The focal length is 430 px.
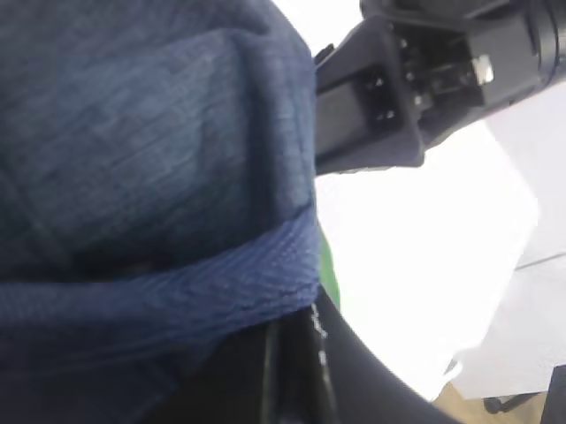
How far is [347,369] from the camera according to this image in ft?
0.25

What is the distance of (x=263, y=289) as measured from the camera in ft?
0.28

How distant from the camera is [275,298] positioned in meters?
0.09

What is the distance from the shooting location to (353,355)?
0.262ft

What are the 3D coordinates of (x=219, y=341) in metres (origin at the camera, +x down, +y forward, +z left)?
(0.028, 0.085, 0.013)

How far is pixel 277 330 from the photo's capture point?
0.09 metres

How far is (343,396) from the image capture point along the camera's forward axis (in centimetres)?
6.7

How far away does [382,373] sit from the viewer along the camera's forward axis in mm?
75

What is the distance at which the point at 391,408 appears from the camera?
64mm

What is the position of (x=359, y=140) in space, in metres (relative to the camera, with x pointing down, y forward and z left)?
(-0.025, 0.194, -0.034)

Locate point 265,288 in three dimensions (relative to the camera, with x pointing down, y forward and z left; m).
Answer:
(0.018, 0.087, 0.004)

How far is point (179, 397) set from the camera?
0.07 meters
